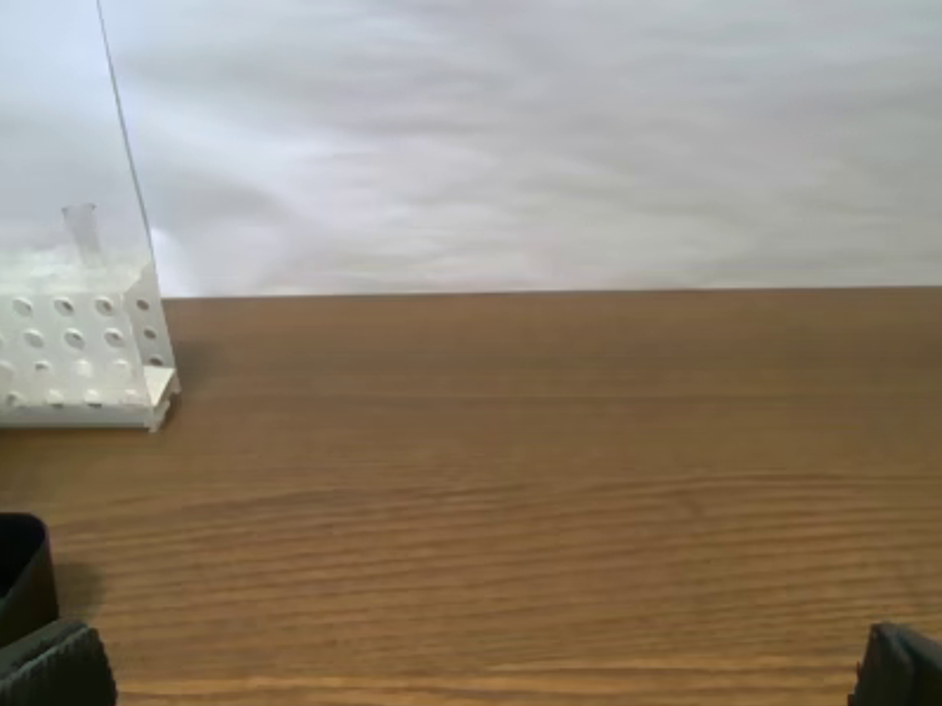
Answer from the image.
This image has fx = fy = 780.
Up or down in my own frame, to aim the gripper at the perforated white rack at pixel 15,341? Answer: down
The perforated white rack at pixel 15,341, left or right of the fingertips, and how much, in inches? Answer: 10.7 inches left
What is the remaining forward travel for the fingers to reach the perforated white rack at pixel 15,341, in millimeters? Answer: 332 millimeters
